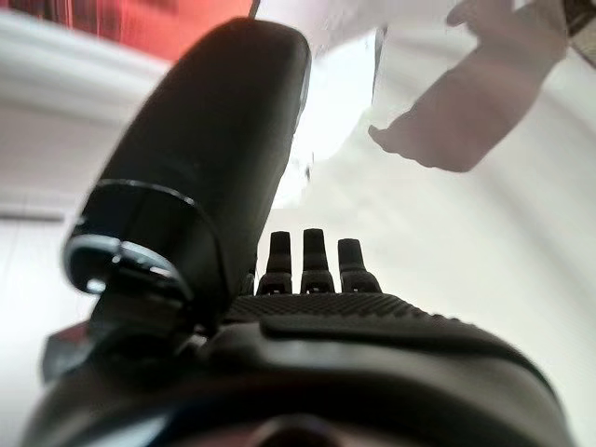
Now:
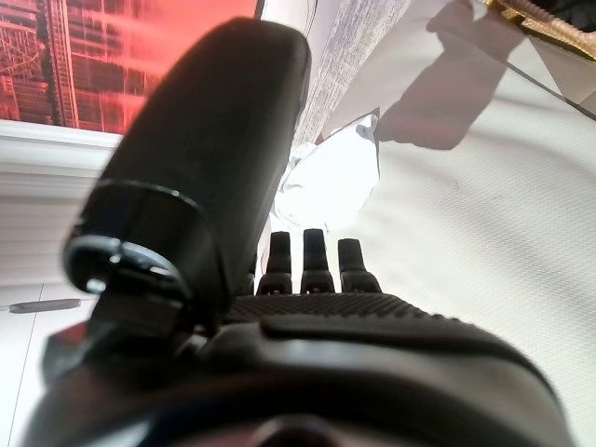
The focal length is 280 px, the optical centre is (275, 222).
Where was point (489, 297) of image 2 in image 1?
[449, 219]
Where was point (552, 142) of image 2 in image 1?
[550, 83]
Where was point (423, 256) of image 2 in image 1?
[398, 181]
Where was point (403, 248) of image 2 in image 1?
[382, 173]
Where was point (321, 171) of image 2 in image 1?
[319, 91]
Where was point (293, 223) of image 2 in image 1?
hidden
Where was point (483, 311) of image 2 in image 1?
[441, 232]
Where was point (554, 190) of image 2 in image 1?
[537, 127]
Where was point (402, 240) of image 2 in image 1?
[383, 166]
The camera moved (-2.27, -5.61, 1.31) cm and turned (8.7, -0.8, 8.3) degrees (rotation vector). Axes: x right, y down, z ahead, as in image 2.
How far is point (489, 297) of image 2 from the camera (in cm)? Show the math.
In image 1: (449, 219)
Lens distortion: small
Without the rotation = (449, 219) rotated by (-8.7, 0.8, -8.3) degrees = (456, 236)
Parallax in y = 236 - 297 = -61 px
Pixels from centre = 236 - 222 = 14 px
Depth = (focal length * move down - pixels from centre * move ahead) / parallax = (280 * (-5.61) - 14 * 1.31) / (-61) = (-1570.8 - 18.34) / (-61) = -1589.14 / (-61) = 26.1 cm
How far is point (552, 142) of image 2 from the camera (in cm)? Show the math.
In image 1: (550, 83)
Lens distortion: small
Without the rotation = (550, 83) rotated by (-8.7, 0.8, -8.3) degrees = (519, 96)
Parallax in y = 96 - 142 = -46 px
Pixels from centre = 96 - 222 = -126 px
Depth = (focal length * move down - pixels from centre * move ahead) / parallax = (280 * (-5.61) - (-126) * 1.31) / (-46) = (-1570.8 - (-165.06)) / (-46) = -1405.74 / (-46) = 30.6 cm
